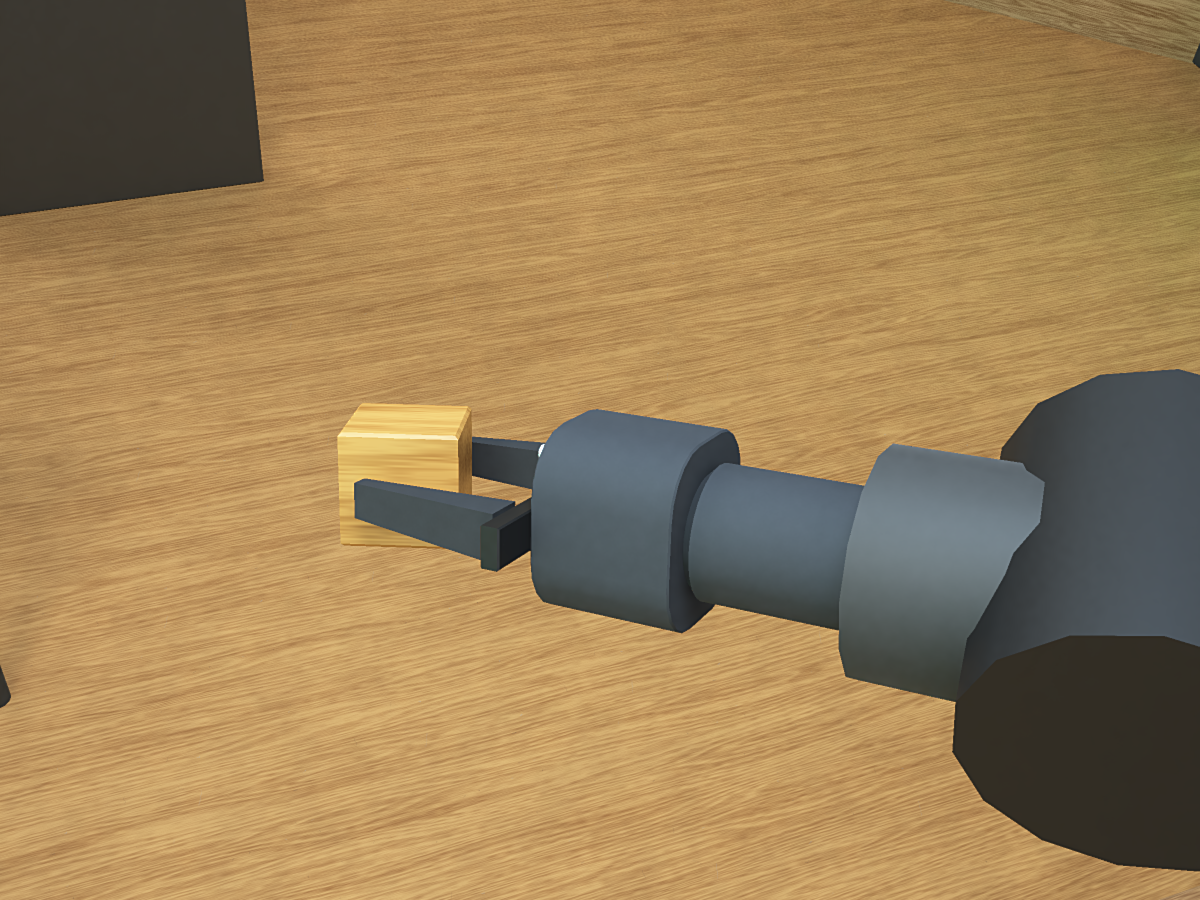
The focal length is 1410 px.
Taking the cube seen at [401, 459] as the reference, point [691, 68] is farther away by 2.22 meters.
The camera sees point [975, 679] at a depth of 0.32 meters.
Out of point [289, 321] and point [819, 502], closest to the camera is point [819, 502].
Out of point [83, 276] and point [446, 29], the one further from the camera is point [446, 29].
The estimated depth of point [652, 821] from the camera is 1.50 meters.
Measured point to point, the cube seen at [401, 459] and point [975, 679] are 0.19 meters apart.
